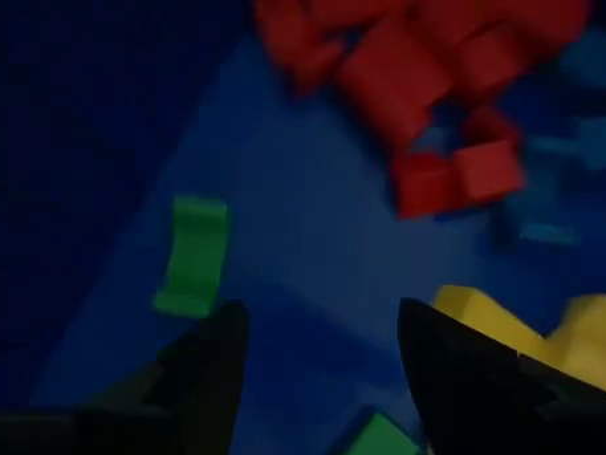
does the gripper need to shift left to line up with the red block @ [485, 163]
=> No.
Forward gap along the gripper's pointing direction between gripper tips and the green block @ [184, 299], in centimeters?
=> 12.0
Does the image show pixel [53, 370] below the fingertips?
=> Yes.
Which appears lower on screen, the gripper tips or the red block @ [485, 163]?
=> The gripper tips.
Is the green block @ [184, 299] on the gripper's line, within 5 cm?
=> No.
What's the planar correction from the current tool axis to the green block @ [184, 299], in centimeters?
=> 6.8 to the left, 5.7 down
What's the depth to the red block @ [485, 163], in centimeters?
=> 24.5
